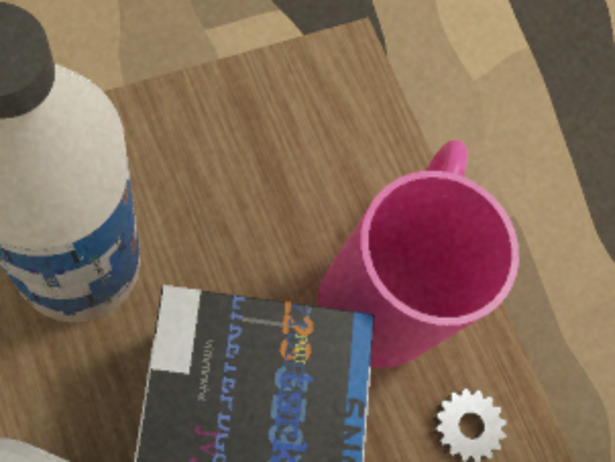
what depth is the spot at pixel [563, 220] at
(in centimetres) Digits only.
45.6
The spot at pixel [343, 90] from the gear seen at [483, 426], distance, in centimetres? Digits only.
20.5
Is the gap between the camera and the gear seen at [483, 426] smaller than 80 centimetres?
yes
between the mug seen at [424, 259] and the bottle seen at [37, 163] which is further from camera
mug
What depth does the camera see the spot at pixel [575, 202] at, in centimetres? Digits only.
46.2
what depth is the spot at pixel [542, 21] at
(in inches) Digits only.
19.7
